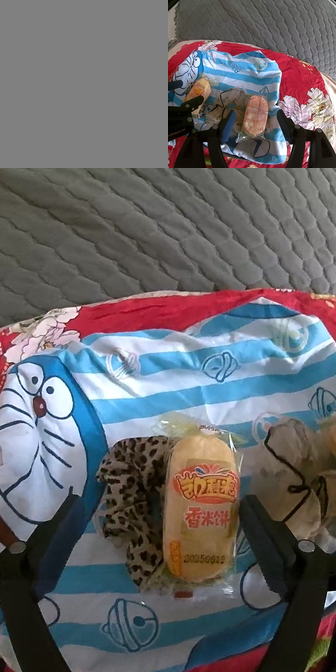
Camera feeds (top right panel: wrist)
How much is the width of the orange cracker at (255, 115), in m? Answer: 0.038 meters
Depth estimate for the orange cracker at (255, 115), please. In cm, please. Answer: 12.6 centimeters
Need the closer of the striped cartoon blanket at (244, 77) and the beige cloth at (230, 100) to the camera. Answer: the beige cloth
